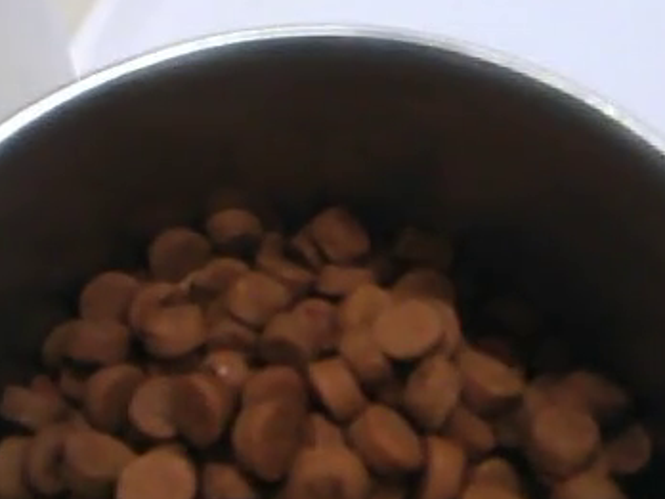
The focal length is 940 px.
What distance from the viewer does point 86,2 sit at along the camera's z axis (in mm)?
294

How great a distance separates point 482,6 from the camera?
0.954ft

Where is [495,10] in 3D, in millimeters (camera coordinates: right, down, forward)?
(50, -73, 290)

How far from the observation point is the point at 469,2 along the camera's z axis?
0.292 metres

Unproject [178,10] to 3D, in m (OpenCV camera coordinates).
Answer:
(-0.048, -0.074, 0.290)

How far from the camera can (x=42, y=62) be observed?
0.189 metres

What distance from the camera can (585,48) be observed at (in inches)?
10.99

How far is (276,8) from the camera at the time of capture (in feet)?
0.956

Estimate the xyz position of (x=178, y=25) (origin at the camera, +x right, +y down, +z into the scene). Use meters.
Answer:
(-0.047, -0.068, 0.286)

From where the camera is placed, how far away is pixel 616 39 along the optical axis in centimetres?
28.2

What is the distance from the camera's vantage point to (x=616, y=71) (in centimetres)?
27.4

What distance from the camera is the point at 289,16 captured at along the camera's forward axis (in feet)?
0.950
